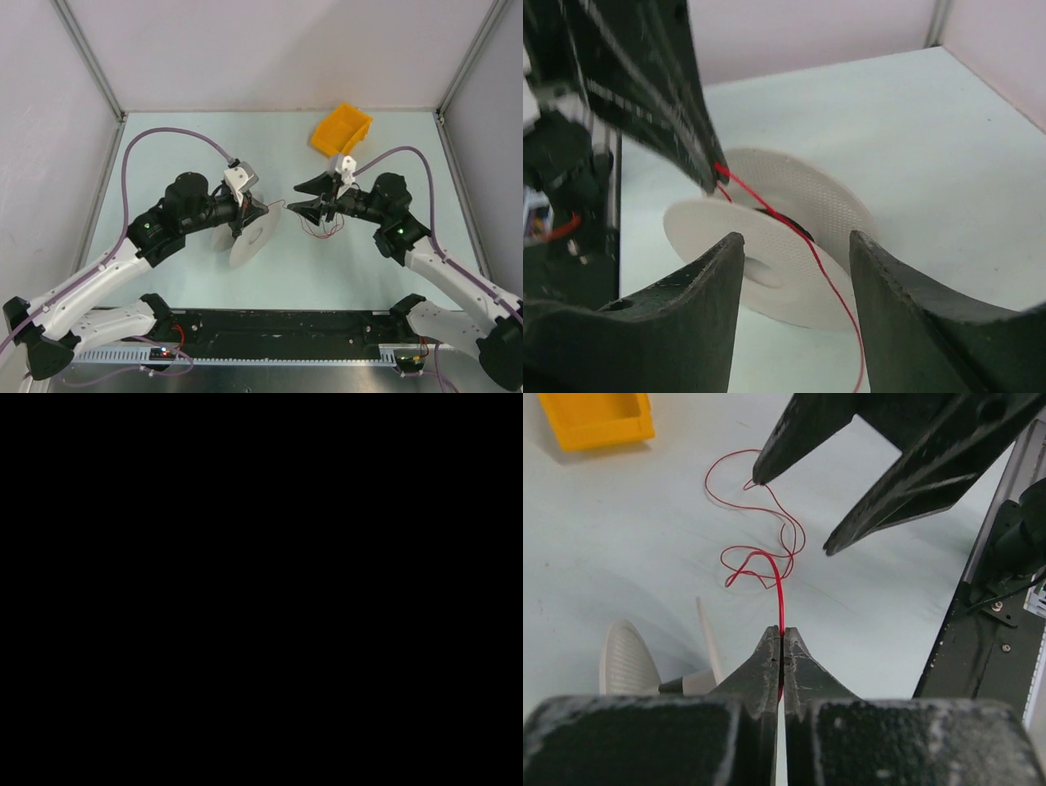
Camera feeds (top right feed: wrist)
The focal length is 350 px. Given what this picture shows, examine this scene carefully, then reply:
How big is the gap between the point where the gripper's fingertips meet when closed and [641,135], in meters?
0.10

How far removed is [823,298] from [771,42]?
609 mm

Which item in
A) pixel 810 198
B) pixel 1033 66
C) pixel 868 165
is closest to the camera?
pixel 810 198

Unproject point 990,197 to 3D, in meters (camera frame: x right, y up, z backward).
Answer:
(0.303, -0.002, -0.505)

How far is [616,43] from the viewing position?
0.475 ft

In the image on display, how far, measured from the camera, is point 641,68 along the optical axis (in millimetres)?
152

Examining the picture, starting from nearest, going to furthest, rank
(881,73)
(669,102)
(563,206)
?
(669,102) → (563,206) → (881,73)

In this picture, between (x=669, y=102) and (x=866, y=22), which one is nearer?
(x=669, y=102)

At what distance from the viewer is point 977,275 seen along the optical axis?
425mm

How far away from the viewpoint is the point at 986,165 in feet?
1.80

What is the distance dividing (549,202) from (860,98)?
0.54 m

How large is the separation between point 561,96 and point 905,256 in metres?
0.40

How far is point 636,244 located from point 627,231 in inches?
1.14

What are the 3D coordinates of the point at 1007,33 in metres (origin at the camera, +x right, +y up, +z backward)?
(0.421, 0.308, -0.643)

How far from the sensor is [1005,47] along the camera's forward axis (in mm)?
652

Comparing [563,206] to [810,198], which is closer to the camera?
[810,198]

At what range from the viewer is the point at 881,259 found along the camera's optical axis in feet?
0.35

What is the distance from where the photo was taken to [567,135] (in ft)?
1.41

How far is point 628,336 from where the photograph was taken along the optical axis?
1.92 inches

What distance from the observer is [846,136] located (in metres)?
0.60

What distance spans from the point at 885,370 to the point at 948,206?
46.2cm

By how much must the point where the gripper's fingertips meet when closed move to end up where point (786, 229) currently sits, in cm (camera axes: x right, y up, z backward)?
(-0.3, -0.6, -10.5)

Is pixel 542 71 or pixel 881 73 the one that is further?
pixel 881 73

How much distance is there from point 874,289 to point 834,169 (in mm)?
461

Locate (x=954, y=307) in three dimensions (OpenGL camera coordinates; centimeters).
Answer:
(3.4, -2.2, -6.9)

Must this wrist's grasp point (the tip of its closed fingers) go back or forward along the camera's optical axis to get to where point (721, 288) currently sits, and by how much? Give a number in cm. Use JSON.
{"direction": "back", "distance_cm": 4.6}

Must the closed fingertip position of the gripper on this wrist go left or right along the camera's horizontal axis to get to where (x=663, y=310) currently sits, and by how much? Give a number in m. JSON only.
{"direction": "left", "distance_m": 0.028}
